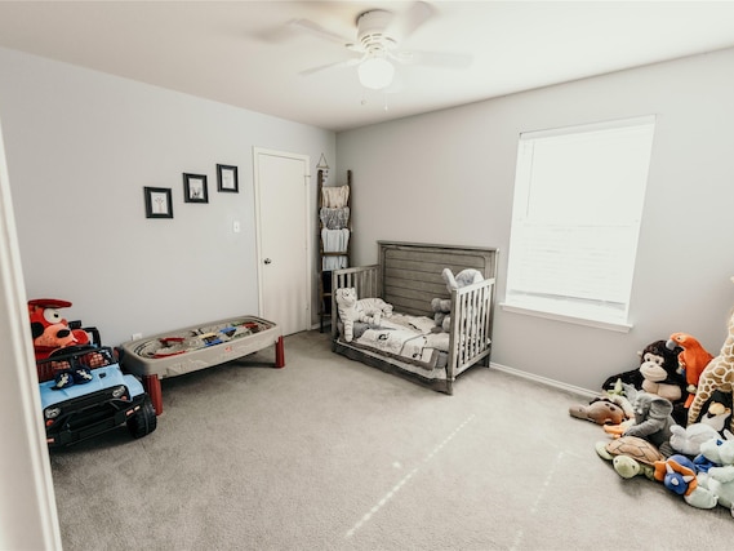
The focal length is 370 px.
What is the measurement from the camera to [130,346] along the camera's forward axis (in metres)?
2.80

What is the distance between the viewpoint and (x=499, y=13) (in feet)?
6.10

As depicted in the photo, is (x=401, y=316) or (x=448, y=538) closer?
(x=448, y=538)

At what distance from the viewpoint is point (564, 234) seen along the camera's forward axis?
9.72ft

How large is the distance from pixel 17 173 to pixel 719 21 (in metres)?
4.16

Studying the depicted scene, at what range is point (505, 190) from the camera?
3.16 metres

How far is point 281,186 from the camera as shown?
3937 mm

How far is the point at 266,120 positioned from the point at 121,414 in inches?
113

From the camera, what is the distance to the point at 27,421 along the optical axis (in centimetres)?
36

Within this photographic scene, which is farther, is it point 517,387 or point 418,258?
point 418,258

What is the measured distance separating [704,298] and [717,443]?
0.93m

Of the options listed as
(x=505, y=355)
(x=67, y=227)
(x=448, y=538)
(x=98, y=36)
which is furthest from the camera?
(x=505, y=355)

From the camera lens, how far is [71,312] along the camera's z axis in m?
2.68

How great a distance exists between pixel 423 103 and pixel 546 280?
1.87m

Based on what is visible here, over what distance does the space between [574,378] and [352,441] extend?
6.17 ft

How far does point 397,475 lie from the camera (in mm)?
1994

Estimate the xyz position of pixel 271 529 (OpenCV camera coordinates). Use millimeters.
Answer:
(-433, 1150, 1653)

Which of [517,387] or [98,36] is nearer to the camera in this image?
[98,36]

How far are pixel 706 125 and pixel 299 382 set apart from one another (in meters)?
3.31

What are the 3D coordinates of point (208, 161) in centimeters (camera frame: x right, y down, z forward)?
(-144, -103, 331)

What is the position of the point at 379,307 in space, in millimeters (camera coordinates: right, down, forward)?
(133, 338, 3841)

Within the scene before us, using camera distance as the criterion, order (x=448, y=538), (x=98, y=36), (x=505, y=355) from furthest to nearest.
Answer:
(x=505, y=355) > (x=98, y=36) > (x=448, y=538)

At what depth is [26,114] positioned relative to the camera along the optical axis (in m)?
2.36
